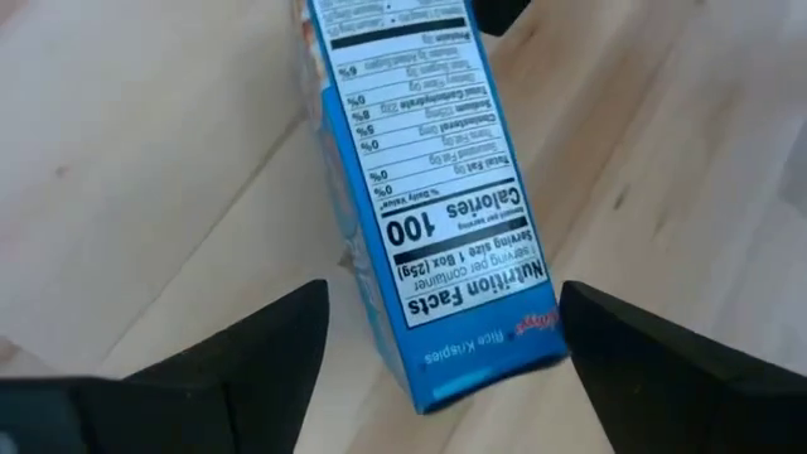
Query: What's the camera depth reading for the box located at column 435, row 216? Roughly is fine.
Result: 9cm.
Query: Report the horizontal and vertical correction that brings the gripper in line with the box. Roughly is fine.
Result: 0cm left and 3cm up.
